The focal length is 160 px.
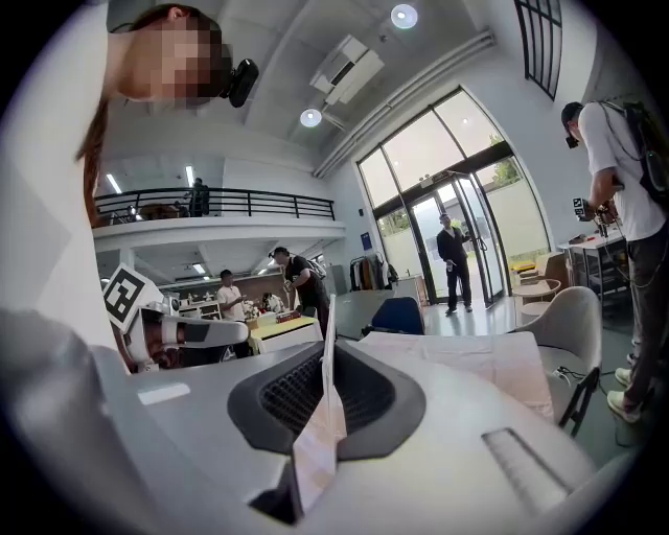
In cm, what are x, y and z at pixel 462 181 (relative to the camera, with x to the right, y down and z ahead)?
(263.2, -171.1, 248.9)

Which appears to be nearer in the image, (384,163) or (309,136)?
(384,163)

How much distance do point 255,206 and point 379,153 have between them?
12.269 ft

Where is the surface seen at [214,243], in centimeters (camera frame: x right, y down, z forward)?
(-264.3, -45.5, 299.8)

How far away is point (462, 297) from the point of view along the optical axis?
2547 mm

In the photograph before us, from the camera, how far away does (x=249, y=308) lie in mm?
1708

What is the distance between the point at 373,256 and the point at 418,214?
148.6cm

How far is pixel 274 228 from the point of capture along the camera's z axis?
3.522 meters

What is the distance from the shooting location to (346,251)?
4882mm

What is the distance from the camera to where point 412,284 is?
3171mm

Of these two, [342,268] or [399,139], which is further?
[342,268]

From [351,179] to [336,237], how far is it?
1.846m

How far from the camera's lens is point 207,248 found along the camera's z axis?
135.92 inches

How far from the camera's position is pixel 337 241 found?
517.2 cm

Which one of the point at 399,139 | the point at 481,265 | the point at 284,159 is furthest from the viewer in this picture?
the point at 284,159

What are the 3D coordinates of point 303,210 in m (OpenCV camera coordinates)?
(-0.893, -1.579, 4.433)

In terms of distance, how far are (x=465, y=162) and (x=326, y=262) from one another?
4.944 meters

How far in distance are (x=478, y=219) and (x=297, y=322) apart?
3638 mm

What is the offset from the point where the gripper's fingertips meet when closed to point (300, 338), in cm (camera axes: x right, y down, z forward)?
(-18.4, 36.4, 73.0)

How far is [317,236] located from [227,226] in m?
2.222

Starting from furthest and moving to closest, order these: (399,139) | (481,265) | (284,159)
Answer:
(284,159) > (399,139) > (481,265)

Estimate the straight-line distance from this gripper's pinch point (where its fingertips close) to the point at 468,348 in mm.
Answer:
580

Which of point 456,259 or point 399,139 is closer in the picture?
point 456,259

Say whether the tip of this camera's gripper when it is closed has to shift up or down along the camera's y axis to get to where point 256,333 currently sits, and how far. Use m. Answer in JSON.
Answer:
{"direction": "down", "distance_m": 0.613}

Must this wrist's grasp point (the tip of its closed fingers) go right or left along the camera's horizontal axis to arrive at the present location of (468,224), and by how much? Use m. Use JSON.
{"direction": "right", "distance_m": 2.709}

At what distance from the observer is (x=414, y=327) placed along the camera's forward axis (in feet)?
3.243

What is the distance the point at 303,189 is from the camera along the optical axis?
465.6 centimetres
